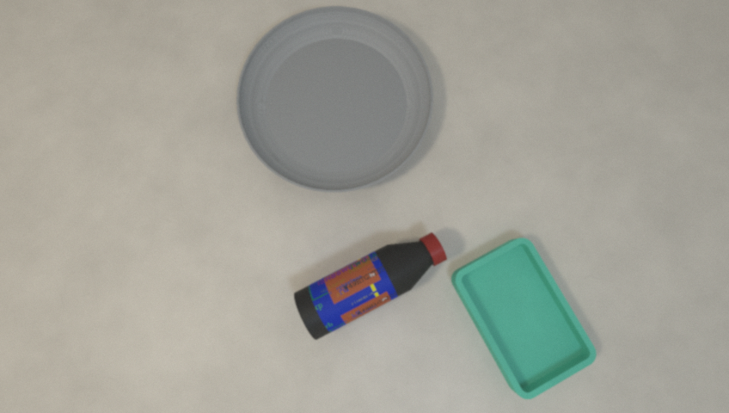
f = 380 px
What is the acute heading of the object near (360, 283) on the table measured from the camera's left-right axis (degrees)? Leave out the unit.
27
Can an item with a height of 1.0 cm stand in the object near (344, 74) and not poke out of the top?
Yep
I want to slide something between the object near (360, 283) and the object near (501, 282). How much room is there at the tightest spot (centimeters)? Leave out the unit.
1.7
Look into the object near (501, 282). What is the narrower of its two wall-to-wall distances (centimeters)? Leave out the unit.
7.4
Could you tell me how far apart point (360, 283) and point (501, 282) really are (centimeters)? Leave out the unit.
14.6
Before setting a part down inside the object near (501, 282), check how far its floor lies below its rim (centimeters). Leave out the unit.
1.3
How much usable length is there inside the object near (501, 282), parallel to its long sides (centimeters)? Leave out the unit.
12.0
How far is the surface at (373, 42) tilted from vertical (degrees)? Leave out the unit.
62
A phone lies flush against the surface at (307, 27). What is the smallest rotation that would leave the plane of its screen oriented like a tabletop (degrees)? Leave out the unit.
37
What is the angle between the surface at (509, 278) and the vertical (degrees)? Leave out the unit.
90
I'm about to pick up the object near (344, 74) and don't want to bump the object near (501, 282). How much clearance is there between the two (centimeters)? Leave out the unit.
11.4
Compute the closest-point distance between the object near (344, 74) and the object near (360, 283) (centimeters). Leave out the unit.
5.9
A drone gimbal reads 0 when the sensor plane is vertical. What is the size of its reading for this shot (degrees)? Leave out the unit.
81
